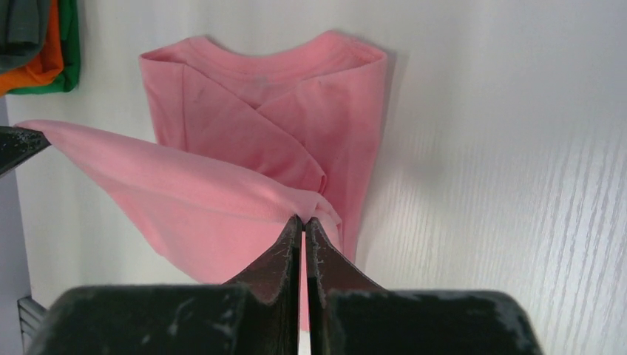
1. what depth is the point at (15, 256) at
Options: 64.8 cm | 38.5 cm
64.8 cm
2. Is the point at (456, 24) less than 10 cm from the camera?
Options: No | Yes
No
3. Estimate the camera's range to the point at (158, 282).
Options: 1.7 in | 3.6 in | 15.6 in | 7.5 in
15.6 in
